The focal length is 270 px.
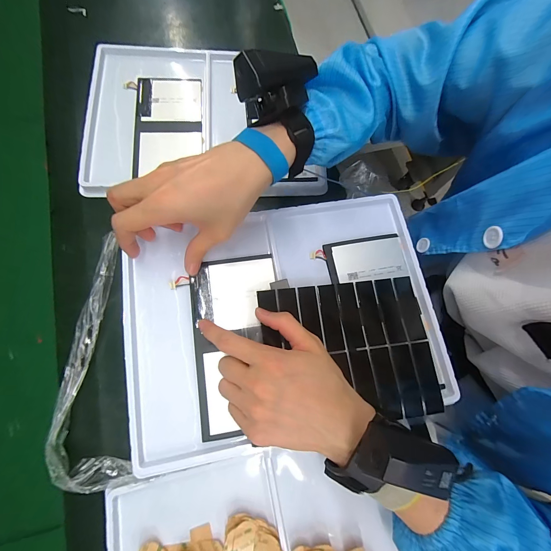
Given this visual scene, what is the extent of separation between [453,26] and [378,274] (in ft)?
0.795

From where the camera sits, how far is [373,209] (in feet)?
1.093

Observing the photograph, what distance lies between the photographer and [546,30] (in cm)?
19.9

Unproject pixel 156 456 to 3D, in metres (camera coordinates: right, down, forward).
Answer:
(-0.108, 0.163, 0.246)

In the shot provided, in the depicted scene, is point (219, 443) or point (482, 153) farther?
point (482, 153)

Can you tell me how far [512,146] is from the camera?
25.0cm

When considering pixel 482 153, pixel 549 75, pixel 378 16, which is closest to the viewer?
pixel 549 75

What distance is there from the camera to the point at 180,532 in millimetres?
265

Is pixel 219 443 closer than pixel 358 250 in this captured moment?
Yes

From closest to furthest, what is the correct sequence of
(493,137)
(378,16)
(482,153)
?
(493,137)
(482,153)
(378,16)

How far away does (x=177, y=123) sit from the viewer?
38.9cm

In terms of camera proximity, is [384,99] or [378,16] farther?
[378,16]

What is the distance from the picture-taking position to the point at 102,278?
297mm

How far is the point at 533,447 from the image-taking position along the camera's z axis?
242 millimetres

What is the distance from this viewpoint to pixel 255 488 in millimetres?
289

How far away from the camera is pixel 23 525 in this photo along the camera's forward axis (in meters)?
0.264

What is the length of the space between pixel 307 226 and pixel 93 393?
0.300 meters

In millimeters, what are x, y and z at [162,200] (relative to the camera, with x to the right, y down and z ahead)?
(-91, -61, 221)

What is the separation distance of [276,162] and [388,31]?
0.654m

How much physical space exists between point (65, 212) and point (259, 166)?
26.7cm

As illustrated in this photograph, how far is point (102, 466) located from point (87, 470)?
12mm

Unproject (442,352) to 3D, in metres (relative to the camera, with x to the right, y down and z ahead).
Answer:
(0.177, 0.082, 0.290)

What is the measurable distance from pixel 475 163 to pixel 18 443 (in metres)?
0.588
